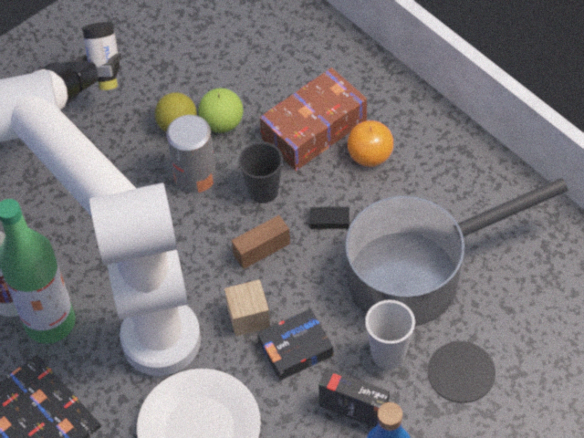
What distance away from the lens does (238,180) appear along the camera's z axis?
2220 millimetres

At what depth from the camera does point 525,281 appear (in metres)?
2.101

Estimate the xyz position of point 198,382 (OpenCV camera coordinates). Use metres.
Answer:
(-0.133, 0.233, 2.015)

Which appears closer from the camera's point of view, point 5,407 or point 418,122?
point 5,407

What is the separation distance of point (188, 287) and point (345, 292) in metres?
0.235

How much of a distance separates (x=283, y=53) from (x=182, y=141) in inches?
12.94

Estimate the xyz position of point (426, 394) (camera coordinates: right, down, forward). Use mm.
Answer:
(191, 249, 2006)

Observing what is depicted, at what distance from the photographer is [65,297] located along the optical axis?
2023mm

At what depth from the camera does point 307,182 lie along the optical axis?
7.263 ft

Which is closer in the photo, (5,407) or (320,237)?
(5,407)

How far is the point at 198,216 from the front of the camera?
7.171ft

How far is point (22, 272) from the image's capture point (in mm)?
1912

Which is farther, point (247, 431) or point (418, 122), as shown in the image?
point (418, 122)

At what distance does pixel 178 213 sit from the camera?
7.187 ft

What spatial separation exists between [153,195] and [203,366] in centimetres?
37.4

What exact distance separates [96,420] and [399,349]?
43.7cm

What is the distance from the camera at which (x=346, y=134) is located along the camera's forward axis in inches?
88.93
